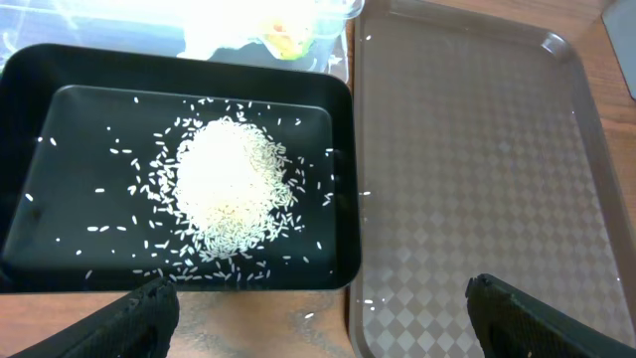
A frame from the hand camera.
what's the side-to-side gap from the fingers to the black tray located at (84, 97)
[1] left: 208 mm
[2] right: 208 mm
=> 1
